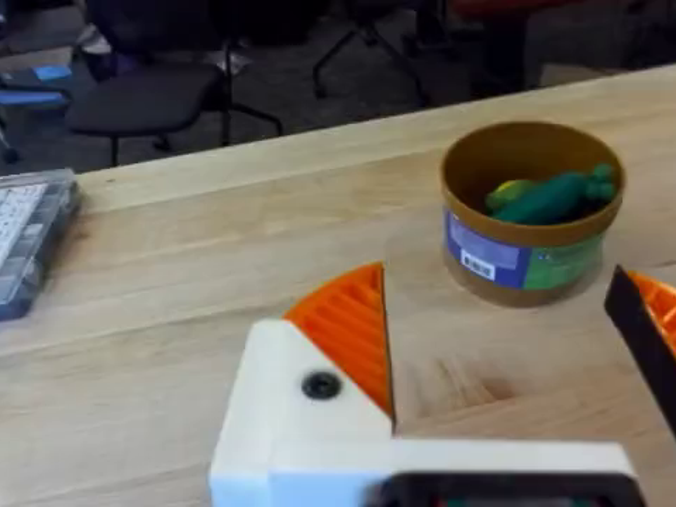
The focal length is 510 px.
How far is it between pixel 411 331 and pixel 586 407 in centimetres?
14.9

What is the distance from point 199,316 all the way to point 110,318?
77mm

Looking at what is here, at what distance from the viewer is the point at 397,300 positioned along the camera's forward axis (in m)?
0.434

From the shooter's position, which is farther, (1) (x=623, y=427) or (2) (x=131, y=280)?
(2) (x=131, y=280)

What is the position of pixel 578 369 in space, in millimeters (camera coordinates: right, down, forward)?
(193, 93, 398)

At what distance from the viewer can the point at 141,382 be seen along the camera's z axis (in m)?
0.439

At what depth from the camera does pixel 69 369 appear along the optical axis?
1.472 feet

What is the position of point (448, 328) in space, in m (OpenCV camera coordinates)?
(0.092, 0.062, 0.418)

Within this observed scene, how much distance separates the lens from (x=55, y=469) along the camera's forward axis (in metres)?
0.422

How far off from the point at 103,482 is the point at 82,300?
0.501 feet

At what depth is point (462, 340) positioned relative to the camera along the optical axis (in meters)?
0.414

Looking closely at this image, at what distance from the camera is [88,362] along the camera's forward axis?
0.449 meters

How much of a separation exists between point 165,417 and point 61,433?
0.279 feet

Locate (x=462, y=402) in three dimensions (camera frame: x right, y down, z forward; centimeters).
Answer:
(9.9, 11.8, 40.1)

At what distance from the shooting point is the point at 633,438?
1.233 ft

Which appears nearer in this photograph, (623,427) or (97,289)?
(623,427)

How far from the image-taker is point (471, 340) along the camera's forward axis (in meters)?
0.414

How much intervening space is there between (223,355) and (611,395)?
12.48 inches

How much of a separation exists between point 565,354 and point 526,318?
0.135 ft

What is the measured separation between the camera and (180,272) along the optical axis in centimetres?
46.4
